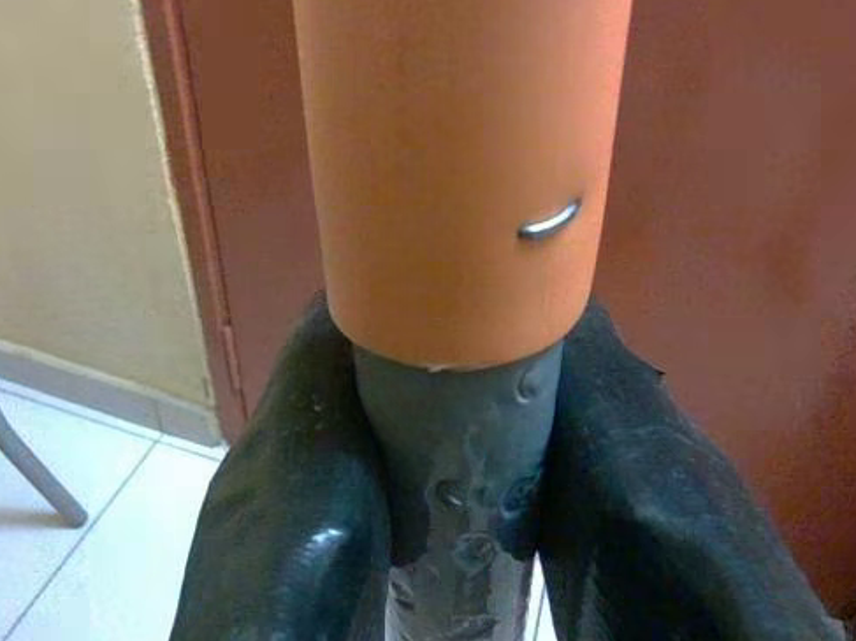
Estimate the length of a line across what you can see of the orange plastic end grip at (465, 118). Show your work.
Physical size ≈ 2.5 cm
Edge pixels: (306, 118), (614, 118)
Size in the image = 614 - 306 = 308 px
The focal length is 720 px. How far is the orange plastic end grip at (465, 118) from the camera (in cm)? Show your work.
Depth = focal length × physical size / size in the image = 720 × 2.5 / 308 = 5.8 cm
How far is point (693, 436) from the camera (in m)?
0.064
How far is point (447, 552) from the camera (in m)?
0.075
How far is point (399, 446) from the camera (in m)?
0.068
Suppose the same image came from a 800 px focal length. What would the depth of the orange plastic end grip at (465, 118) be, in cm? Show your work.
Depth = focal length × physical size / size in the image = 800 × 2.5 / 308 = 6.5 cm
